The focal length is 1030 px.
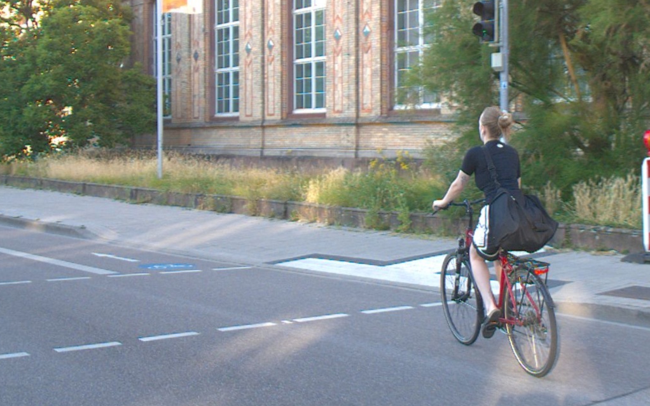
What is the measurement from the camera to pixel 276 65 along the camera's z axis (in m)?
30.5

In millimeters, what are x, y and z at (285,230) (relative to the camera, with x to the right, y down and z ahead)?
(-656, 441, 17160)

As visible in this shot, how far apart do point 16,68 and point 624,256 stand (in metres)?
28.4

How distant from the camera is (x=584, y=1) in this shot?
14.8 metres

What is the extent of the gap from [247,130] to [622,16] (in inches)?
773

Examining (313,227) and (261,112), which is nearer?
(313,227)

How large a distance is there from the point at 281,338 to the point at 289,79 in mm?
22260

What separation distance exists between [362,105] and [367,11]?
7.70ft

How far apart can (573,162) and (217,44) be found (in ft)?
71.8

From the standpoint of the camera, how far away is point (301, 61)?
1175 inches

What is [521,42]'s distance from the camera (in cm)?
1534

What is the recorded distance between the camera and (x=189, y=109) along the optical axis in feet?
115

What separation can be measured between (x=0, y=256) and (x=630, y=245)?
8.52m

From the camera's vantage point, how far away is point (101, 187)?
1042 inches

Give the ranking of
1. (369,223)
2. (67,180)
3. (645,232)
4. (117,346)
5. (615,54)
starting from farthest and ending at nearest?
(67,180)
(369,223)
(615,54)
(645,232)
(117,346)

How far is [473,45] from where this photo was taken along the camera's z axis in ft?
51.1

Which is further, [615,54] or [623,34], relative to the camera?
[615,54]

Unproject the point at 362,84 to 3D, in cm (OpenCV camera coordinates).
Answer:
(99, -294, 2674)

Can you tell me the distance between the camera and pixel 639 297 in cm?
942

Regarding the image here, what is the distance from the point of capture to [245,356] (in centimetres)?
765

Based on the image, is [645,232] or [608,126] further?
[608,126]

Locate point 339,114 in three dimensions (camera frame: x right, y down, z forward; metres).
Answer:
(0.40, -2.29, 27.71)

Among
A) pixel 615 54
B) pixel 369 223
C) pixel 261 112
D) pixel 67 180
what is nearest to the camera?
pixel 615 54
